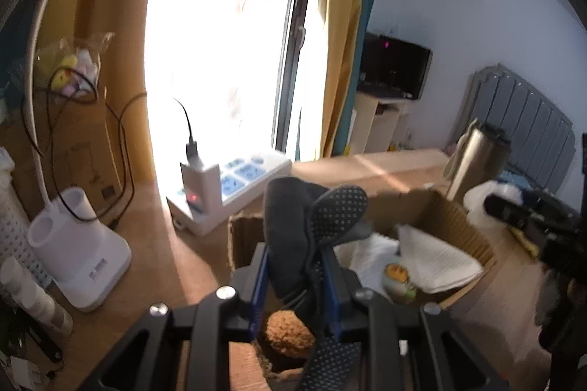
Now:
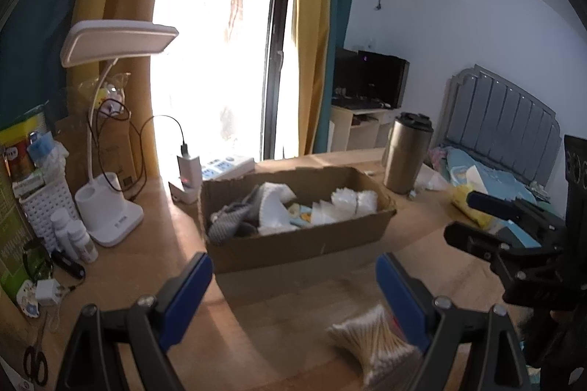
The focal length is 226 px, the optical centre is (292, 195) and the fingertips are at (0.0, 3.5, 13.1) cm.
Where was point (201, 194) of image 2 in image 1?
[232, 238]
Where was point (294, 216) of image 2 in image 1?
[377, 273]
